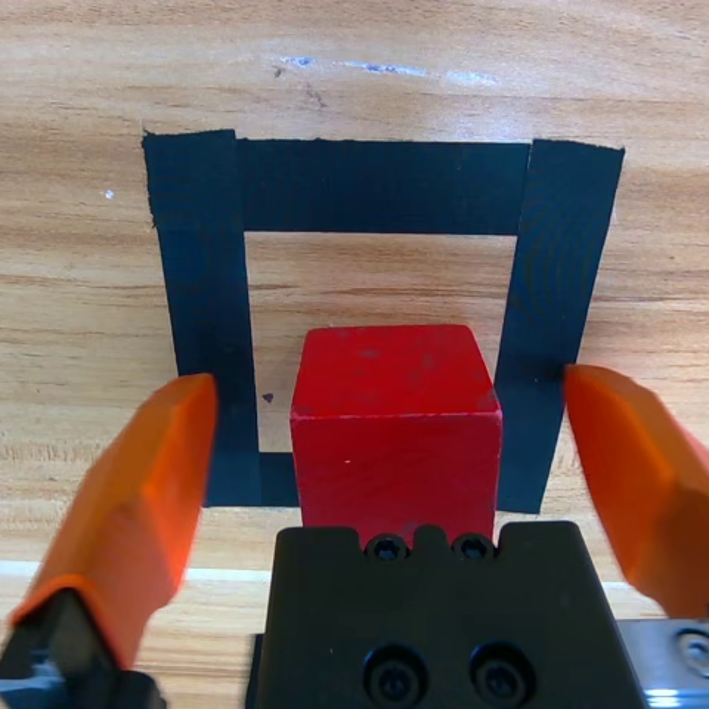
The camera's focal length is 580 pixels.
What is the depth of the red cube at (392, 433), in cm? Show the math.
Physical span ≈ 3.8 cm
Edges: (291, 437), (499, 430)
Span in the image = √((499 − 291)² + (437 − 430)²) = 208 px
Distance from the camera = focal length × physical span ÷ span in the image = 580 × 3.8 ÷ 208 = 10.6 cm
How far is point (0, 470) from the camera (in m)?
0.167
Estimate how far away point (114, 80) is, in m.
0.118
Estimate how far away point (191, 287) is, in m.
0.139
